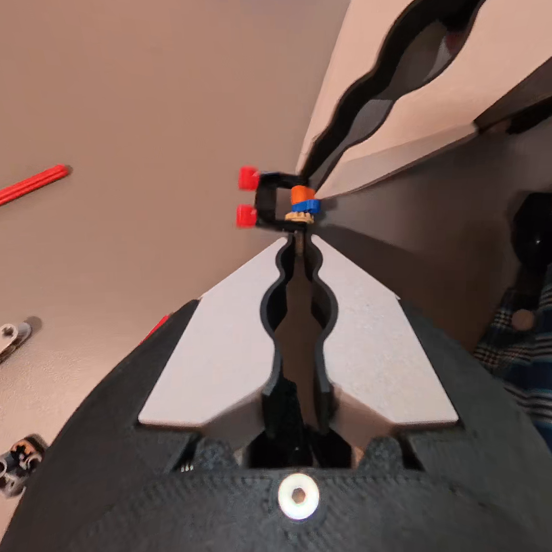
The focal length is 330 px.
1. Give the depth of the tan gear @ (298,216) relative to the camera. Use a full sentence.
From the lens, the tan gear @ (298,216) is about 14.0 cm away.
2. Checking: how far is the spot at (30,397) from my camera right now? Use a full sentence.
The depth of the spot at (30,397) is 14.8 cm.
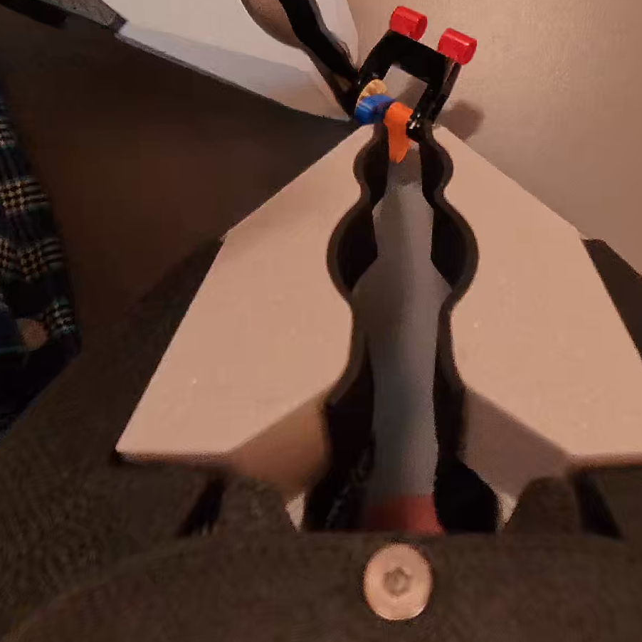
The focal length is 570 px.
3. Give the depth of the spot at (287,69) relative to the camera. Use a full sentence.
From the lens, the spot at (287,69) is about 13.7 cm away.
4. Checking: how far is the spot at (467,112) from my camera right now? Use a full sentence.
The depth of the spot at (467,112) is 15.4 cm.
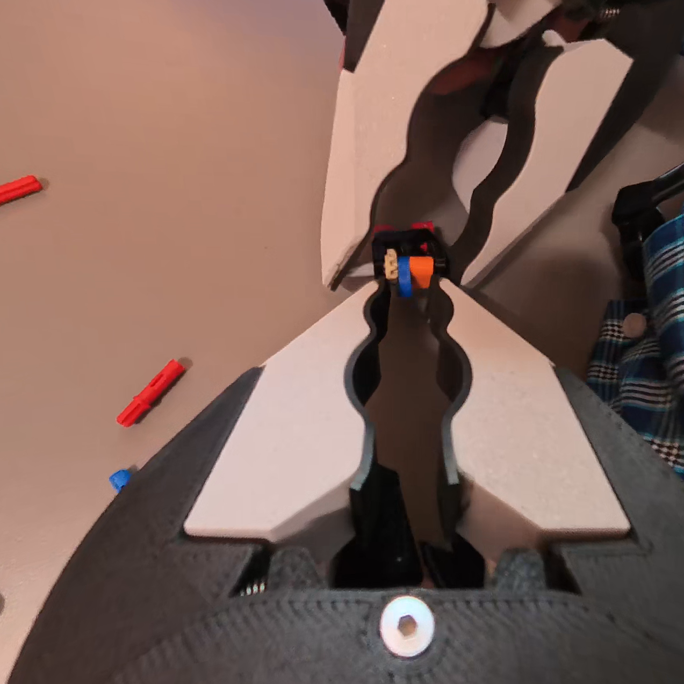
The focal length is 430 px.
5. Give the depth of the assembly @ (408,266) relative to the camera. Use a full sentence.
From the lens, the assembly @ (408,266) is about 14.0 cm away.
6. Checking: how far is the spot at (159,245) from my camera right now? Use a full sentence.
The depth of the spot at (159,245) is 16.6 cm.
